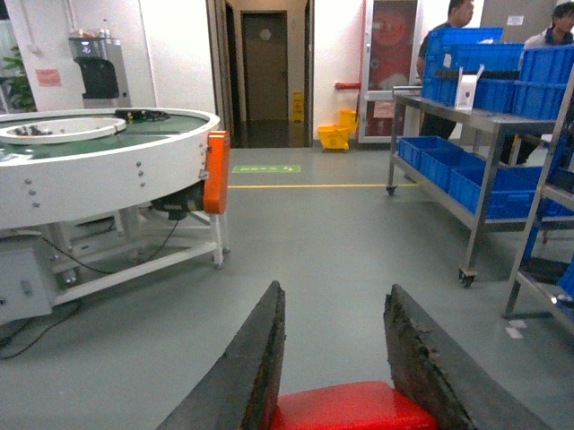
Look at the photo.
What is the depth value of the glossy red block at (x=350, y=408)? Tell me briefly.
Maybe 0.07m.

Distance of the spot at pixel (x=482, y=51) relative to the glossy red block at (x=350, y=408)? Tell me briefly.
Around 2.70m, point to point.

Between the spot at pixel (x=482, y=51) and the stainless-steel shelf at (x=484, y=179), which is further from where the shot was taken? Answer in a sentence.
The spot at pixel (x=482, y=51) is farther.

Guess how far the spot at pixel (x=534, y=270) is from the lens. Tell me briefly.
Somewhere near 1.66m.

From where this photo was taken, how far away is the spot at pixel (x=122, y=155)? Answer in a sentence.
I'd estimate 1.42m.

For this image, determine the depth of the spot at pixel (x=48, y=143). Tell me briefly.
About 1.72m.

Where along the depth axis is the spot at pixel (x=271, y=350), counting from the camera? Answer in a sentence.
It's roughly 0.08m from the lens.

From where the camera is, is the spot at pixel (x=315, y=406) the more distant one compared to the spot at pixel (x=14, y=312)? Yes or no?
No.

